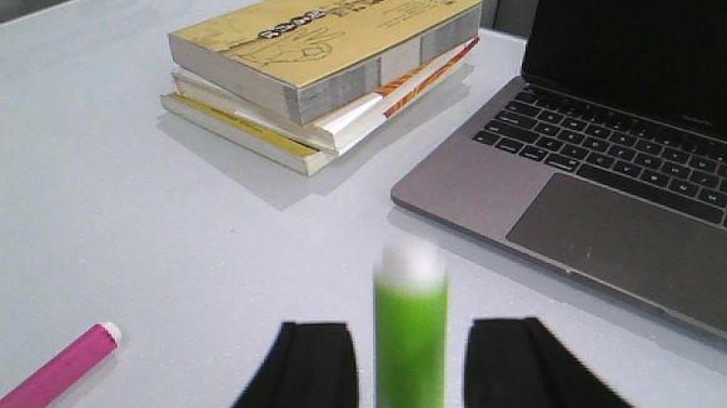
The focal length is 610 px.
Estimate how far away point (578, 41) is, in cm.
50.7
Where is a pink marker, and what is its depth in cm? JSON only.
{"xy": [26, 401], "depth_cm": 27.3}
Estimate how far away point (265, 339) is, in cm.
32.2
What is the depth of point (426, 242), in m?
0.385
